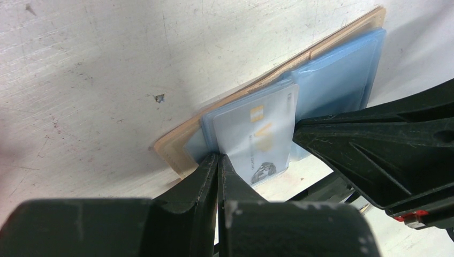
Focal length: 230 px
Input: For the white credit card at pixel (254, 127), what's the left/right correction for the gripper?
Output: For the white credit card at pixel (254, 127): 2.3 centimetres right.
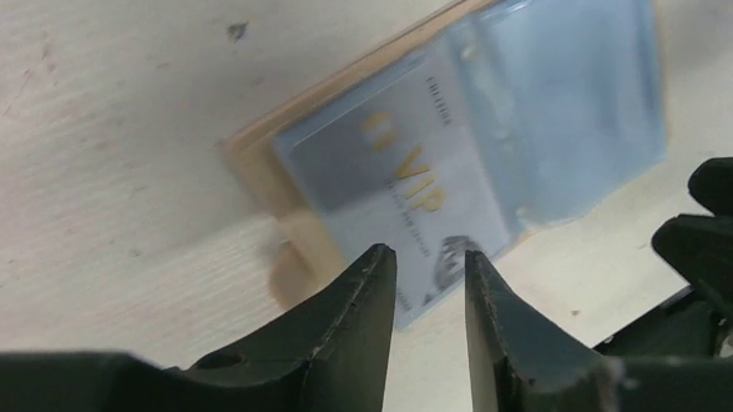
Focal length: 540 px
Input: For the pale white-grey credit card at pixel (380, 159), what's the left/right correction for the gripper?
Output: For the pale white-grey credit card at pixel (380, 159): 1.7 centimetres left.
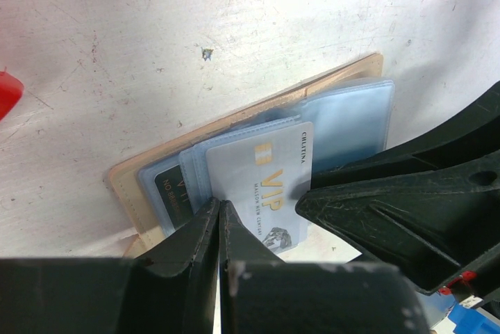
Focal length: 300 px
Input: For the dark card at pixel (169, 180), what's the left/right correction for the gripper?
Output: For the dark card at pixel (169, 180): 2.2 centimetres left.
